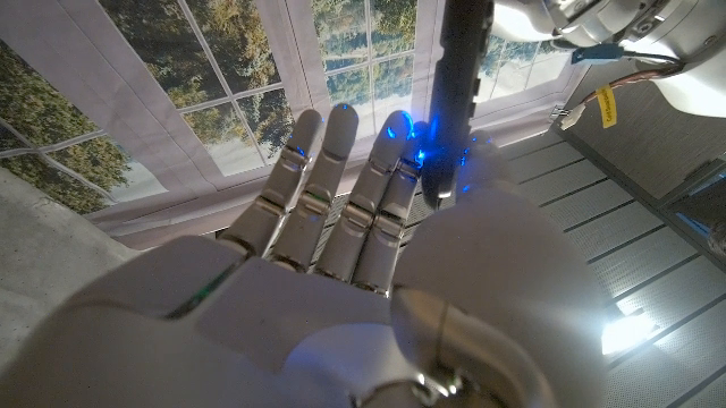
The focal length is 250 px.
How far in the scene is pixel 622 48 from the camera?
0.605 ft

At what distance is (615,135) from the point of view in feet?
5.402

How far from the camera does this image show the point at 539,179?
1772 millimetres

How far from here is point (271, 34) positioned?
50.7 centimetres

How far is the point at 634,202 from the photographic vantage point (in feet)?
5.285

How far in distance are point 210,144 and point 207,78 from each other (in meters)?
0.156

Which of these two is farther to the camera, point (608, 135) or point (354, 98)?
point (608, 135)

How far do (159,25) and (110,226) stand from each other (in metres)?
0.559

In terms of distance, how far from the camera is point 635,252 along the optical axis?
4.775 feet

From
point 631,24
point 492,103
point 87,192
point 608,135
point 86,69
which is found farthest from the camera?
point 608,135

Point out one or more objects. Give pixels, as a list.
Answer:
- remote (454, 92)

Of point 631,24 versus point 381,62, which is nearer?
point 631,24

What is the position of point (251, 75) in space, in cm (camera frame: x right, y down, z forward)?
(-25.1, -27.5, 54.8)

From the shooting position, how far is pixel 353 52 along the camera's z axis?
1.905 ft

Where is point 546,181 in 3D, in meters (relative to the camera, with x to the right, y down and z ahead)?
(1.236, -0.200, 1.757)

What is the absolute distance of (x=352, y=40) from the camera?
561 mm

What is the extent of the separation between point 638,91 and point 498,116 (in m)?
1.260

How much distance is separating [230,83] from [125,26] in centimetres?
16.7
